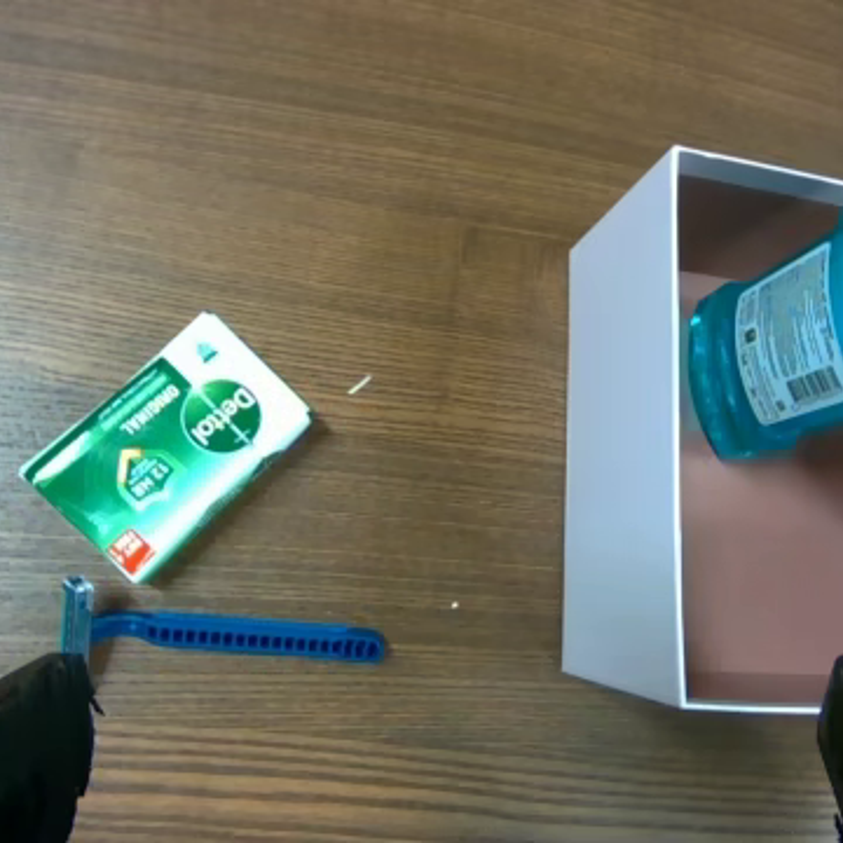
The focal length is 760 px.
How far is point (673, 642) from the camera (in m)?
0.232
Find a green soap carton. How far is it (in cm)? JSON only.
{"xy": [160, 457], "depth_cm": 26.5}
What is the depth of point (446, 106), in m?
0.355
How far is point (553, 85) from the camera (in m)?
0.373
